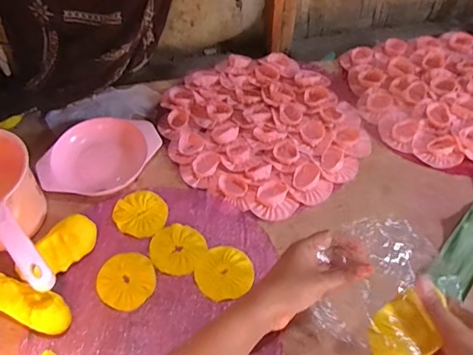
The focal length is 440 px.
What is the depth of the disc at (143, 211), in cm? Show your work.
Edge pixels: (111, 214), (168, 214)
Real span ≈ 8.4 cm
Span in the image = 168 − 111 = 57 px
Depth = focal length × real span / span in the image = 440 × 8.4 / 57 = 64.8 cm
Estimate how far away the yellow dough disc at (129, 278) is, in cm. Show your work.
Edge pixels: (95, 282), (156, 282)
Real span ≈ 8.1 cm
Span in the image = 156 − 95 = 61 px
Depth = focal length × real span / span in the image = 440 × 8.1 / 61 = 58.4 cm
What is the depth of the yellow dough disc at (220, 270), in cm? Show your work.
Edge pixels: (193, 274), (254, 274)
Real span ≈ 8.4 cm
Span in the image = 254 − 193 = 61 px
Depth = focal length × real span / span in the image = 440 × 8.4 / 61 = 60.6 cm
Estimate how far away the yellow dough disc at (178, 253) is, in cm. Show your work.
Edge pixels: (148, 249), (207, 249)
Real span ≈ 8.3 cm
Span in the image = 207 − 148 = 59 px
Depth = focal length × real span / span in the image = 440 × 8.3 / 59 = 61.9 cm
